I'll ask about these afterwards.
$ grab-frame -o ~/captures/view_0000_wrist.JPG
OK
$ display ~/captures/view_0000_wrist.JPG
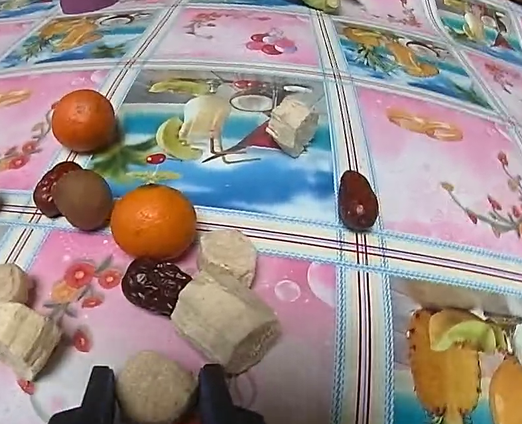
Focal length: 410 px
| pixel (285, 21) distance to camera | 36 cm |
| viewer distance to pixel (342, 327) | 14 cm |
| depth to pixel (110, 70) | 27 cm |
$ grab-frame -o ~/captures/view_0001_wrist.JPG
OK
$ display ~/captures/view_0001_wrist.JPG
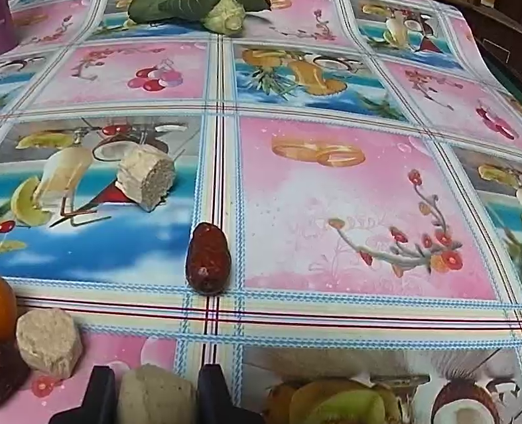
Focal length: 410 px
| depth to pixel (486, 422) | 12 cm |
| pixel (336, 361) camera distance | 14 cm |
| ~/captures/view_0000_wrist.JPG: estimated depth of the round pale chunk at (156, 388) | 10 cm |
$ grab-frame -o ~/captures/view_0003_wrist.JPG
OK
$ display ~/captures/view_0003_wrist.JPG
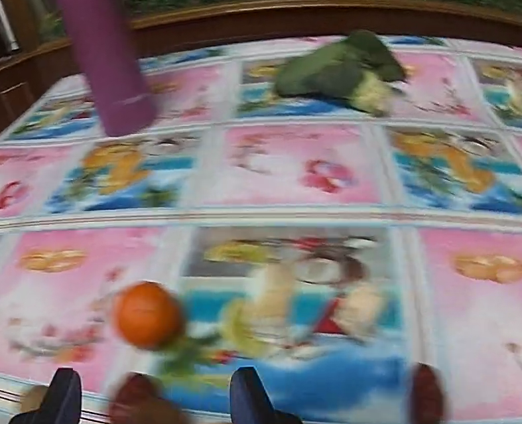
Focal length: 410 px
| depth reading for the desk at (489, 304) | 20 cm |
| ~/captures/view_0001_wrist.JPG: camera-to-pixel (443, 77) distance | 38 cm |
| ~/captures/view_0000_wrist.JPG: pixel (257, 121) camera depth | 23 cm |
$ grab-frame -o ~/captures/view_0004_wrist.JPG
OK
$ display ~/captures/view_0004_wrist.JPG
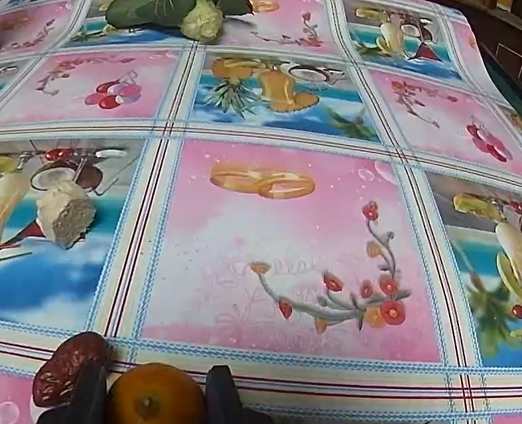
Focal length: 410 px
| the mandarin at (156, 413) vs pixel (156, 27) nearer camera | the mandarin at (156, 413) |
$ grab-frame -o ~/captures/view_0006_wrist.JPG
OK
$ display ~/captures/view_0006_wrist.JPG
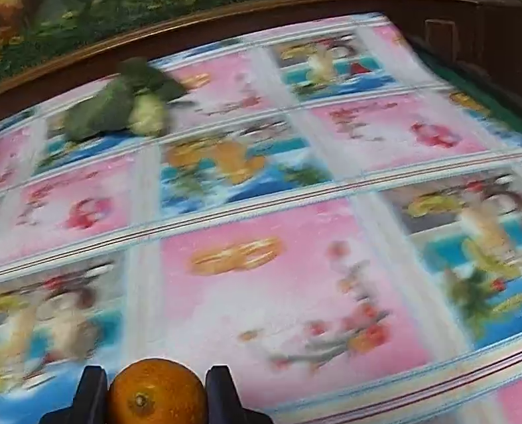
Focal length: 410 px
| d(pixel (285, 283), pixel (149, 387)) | 12 cm |
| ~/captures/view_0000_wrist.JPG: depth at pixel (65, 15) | 38 cm |
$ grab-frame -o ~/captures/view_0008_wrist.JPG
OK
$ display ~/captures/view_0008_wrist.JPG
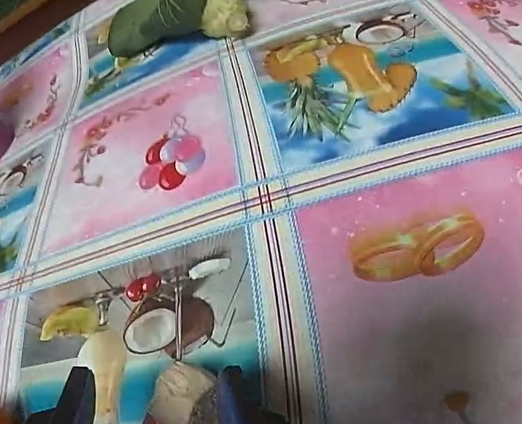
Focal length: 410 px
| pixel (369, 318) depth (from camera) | 14 cm |
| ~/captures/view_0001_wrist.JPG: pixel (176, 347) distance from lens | 13 cm |
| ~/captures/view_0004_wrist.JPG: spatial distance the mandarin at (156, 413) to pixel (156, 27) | 39 cm |
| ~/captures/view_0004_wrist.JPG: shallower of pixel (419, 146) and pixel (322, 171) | pixel (322, 171) |
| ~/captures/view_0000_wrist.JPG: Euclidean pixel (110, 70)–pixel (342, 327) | 24 cm |
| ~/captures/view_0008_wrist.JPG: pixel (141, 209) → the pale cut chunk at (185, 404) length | 12 cm |
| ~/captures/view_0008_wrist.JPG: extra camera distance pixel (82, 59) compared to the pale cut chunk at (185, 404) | 25 cm |
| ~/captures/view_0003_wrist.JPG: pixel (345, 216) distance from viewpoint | 27 cm |
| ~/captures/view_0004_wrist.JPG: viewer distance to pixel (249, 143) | 24 cm |
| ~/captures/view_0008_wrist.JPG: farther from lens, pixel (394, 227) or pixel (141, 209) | pixel (141, 209) |
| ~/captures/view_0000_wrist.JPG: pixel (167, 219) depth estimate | 14 cm |
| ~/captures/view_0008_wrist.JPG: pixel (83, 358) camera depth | 16 cm |
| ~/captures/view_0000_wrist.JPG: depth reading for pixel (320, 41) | 33 cm |
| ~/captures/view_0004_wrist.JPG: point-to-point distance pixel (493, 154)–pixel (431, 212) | 12 cm |
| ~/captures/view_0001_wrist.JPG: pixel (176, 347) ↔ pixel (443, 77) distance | 38 cm |
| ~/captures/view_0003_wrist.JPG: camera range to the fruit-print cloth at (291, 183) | 30 cm |
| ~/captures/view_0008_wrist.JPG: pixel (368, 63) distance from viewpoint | 22 cm |
